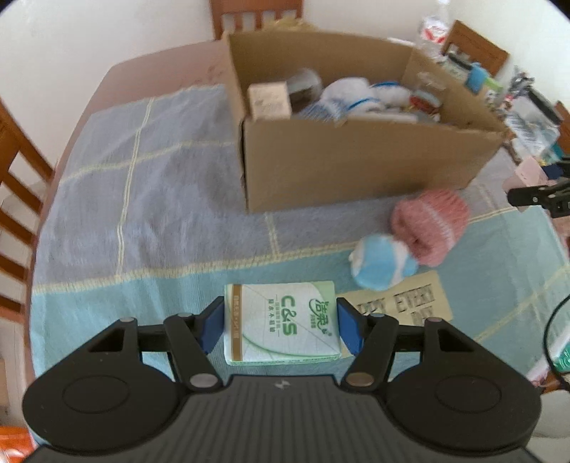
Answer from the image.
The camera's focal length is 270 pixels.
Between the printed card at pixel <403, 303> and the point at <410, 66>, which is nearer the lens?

the printed card at pixel <403, 303>

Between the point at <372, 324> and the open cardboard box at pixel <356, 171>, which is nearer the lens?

the point at <372, 324>

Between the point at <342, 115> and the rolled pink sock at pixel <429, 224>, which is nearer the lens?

the rolled pink sock at pixel <429, 224>

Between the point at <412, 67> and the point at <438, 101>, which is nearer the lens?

the point at <438, 101>

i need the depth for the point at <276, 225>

approximately 23.9 centimetres

